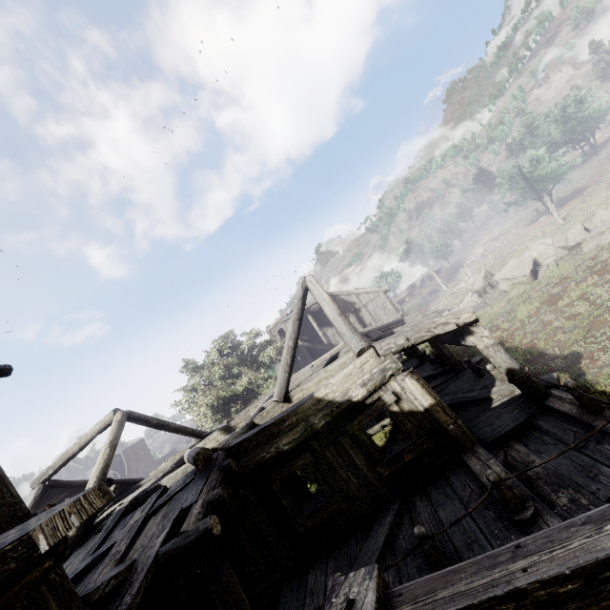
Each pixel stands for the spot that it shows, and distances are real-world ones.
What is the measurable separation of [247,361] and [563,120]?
80091mm

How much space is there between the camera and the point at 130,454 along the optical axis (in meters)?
47.3

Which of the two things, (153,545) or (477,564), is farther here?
(153,545)

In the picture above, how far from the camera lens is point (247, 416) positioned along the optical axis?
1391cm

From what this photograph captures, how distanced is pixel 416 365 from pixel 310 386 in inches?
318

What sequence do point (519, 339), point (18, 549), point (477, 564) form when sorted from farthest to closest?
point (519, 339)
point (18, 549)
point (477, 564)

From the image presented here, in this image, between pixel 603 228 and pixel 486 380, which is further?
pixel 603 228

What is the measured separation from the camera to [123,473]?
50.3 metres

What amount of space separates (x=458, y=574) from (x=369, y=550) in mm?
5886

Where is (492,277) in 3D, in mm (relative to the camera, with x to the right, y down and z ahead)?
(18096, -2625, 29469)

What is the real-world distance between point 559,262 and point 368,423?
49.2 ft

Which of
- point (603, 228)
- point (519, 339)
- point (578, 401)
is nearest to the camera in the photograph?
point (578, 401)

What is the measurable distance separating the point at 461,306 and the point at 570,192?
4105 cm

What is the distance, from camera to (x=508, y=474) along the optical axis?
559 cm

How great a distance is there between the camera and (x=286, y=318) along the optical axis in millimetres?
29953

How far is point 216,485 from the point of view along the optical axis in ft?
20.9

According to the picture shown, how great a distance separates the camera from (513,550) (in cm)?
131

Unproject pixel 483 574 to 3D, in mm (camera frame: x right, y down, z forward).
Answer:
(754, 1136, 1287)

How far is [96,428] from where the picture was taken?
481 inches

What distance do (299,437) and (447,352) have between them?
7022 mm

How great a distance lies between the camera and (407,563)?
5301 mm

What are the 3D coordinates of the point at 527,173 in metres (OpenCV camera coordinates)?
(32.72, -19.27, 44.84)
